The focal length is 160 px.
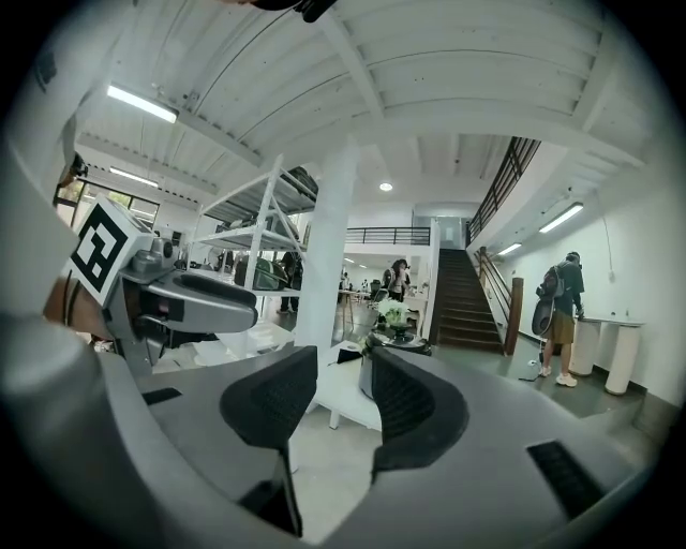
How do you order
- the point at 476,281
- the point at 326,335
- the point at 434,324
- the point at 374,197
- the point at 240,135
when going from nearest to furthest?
the point at 326,335 → the point at 240,135 → the point at 434,324 → the point at 476,281 → the point at 374,197

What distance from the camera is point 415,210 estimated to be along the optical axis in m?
7.37

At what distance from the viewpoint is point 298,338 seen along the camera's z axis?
121.4 centimetres

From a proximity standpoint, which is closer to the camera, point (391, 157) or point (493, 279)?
point (493, 279)

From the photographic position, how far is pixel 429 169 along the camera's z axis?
581.0 cm

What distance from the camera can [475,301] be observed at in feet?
10.06

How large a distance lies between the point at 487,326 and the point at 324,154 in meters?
3.86

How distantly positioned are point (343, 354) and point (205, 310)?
2.869ft

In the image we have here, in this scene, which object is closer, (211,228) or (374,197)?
(211,228)

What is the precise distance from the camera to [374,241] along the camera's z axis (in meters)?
7.57

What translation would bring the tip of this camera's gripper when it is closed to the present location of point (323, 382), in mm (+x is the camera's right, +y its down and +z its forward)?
(-85, 423, 493)

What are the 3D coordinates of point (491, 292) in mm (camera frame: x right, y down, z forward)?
(3927, 622, 3469)

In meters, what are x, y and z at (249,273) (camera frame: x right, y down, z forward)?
(-0.596, 0.030, 0.923)

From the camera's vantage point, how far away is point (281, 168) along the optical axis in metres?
1.03

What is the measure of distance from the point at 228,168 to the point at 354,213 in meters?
6.50

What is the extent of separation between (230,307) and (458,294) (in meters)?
4.40

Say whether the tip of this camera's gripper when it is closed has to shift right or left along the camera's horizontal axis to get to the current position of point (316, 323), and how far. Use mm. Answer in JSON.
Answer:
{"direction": "left", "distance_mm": 212}

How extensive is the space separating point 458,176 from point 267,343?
8287mm

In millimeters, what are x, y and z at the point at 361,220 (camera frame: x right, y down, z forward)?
(839, -2466, 7991)

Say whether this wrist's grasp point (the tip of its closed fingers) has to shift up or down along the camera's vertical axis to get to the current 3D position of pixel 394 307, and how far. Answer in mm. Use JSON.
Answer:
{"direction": "down", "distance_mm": 143}

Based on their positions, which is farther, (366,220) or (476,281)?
(366,220)

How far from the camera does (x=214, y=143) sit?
1.47 m

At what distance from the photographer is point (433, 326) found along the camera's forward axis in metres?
2.46

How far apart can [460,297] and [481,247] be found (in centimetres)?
184.9

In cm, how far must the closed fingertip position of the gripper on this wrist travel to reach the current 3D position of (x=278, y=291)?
121.5

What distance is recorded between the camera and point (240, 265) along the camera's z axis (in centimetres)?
111.0

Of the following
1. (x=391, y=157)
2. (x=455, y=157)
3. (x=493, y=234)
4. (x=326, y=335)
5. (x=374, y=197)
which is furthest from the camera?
(x=374, y=197)
